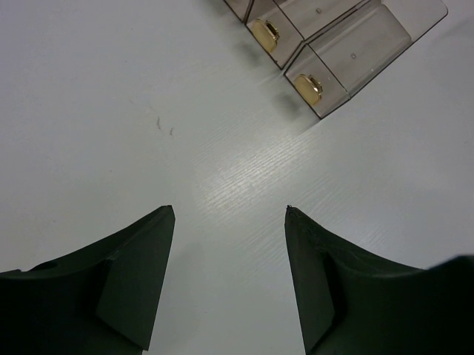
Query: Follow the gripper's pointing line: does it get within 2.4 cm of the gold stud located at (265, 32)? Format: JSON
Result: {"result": false}
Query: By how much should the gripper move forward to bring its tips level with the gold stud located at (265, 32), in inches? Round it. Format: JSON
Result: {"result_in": 10}
